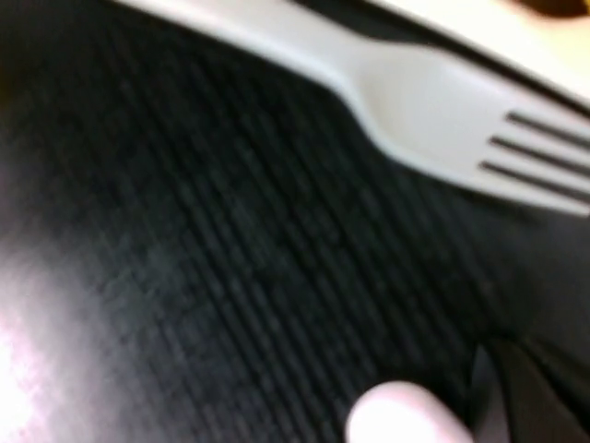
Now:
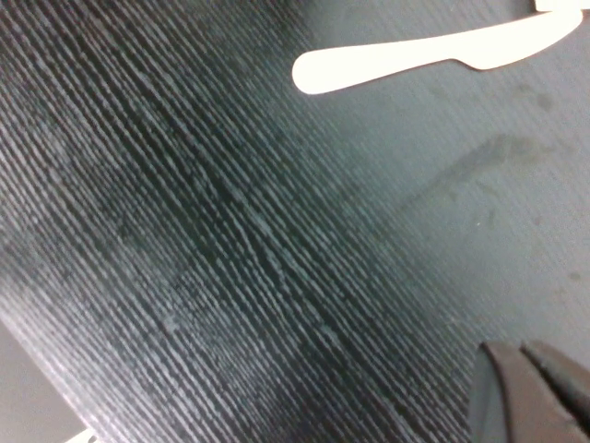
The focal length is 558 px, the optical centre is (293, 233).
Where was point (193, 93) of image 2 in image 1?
out of view
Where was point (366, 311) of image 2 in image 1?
out of view
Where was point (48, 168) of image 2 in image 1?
out of view
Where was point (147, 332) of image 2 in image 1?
out of view
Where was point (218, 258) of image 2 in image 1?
out of view
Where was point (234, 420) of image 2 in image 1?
out of view
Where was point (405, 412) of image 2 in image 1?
on the gripper
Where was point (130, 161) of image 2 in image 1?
out of view
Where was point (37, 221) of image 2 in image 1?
out of view
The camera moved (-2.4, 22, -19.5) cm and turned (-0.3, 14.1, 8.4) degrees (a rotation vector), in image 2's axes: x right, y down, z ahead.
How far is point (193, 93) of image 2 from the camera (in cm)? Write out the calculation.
Match in image 1: out of view, so can't triangulate
Estimated depth: about 31.5 cm
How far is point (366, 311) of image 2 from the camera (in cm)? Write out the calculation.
Match in image 1: out of view, so can't triangulate
Estimated depth: about 32.3 cm
